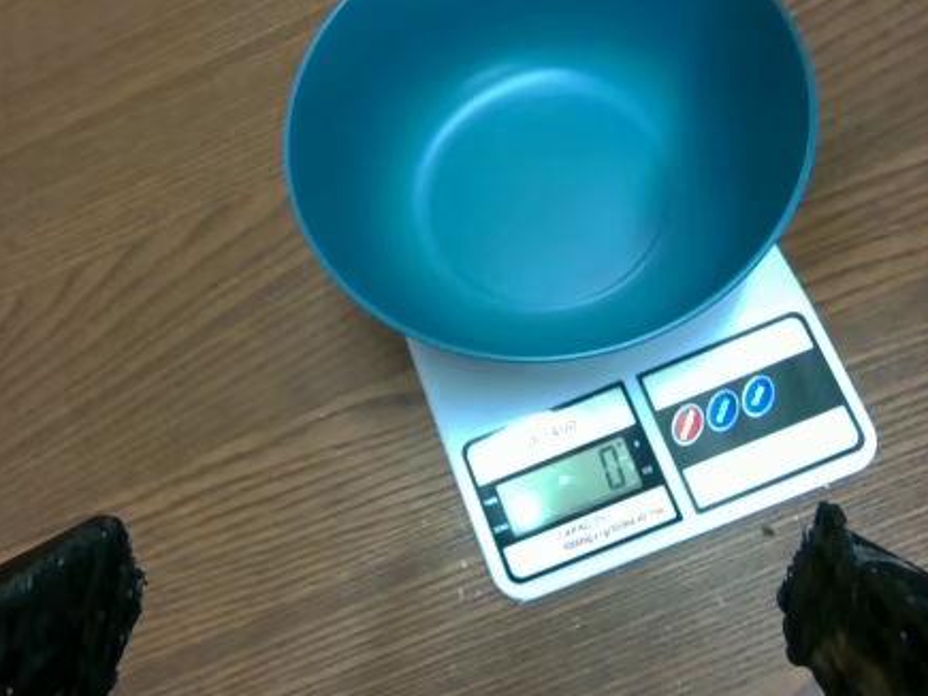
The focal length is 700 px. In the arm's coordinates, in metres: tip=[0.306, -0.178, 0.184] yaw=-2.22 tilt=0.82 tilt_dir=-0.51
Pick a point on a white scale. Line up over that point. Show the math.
White scale: at (617, 451)
Going straight down, the gripper lands at: (538, 566)
Offset right in the image ≈ 0.031 m
Offset up in the image ≈ 0.041 m
Image right, in the arm's axes = (cos(yaw), sin(yaw)) = (cos(-2.22), sin(-2.22)) = (-0.605, -0.797)
Image up, in the arm's axes = (-sin(yaw), cos(yaw)) = (0.797, -0.605)
Move = offset right × image right + offset up × image up = 0.031 × (-0.605, -0.797) + 0.041 × (0.797, -0.605) = (0.014, -0.050) m
New position = tip + move = (0.306, -0.178) + (0.014, -0.050) = (0.320, -0.228) m
Length of the move = √(0.014² + (-0.050)²) = 0.052 m
Lined up before the move (within 0.02 m)? 0.052 ≥ 0.02, so no
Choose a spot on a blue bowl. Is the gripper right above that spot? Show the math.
Blue bowl: at (555, 107)
Going straight down, the gripper lands at: (538, 566)
Offset right in the image ≈ 0.013 m
Offset up in the image ≈ 0.180 m
Image right, in the arm's axes = (cos(yaw), sin(yaw)) = (cos(-2.22), sin(-2.22)) = (-0.605, -0.797)
Image up, in the arm's axes = (-sin(yaw), cos(yaw)) = (0.797, -0.605)
Move = offset right × image right + offset up × image up = 0.013 × (-0.605, -0.797) + 0.180 × (0.797, -0.605) = (0.136, -0.119) m
New position = tip + move = (0.306, -0.178) + (0.136, -0.119) = (0.442, -0.297) m
Length of the move = √(0.136² + (-0.119)²) = 0.181 m
Lined up (within 0.02 m)? 0.181 ≥ 0.02, so no
